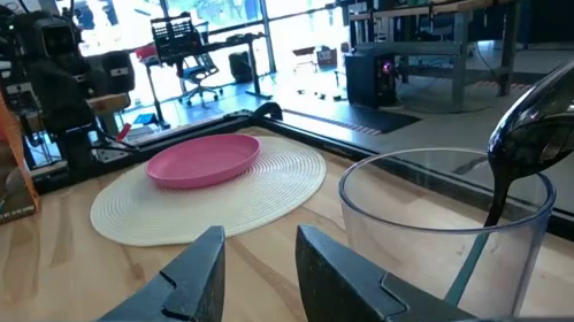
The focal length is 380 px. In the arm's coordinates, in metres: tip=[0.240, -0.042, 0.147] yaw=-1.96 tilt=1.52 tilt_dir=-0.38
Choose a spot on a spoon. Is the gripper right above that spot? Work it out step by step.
Spoon: at (552, 119)
Where the gripper would land: below the picture
Offset right in the picture ≈ 0.136 m
Offset up in the picture ≈ 0.073 m
Picture right, in the arm's axes = (cos(yaw), sin(yaw)) = (cos(-1.96), sin(-1.96)) = (-0.379, -0.925)
Picture up, in the arm's axes = (-sin(yaw), cos(yaw)) = (0.925, -0.379)
Move = offset right × picture right + offset up × picture up = 0.136 × (-0.379, -0.925) + 0.073 × (0.925, -0.379) = (0.016, -0.153) m
Goal = tip + move = (0.240, -0.042) + (0.016, -0.153) = (0.256, -0.195) m
Length of the move = √(0.016² + (-0.153)²) = 0.154 m
Lined up (within 0.02 m)? 0.154 ≥ 0.02, so no
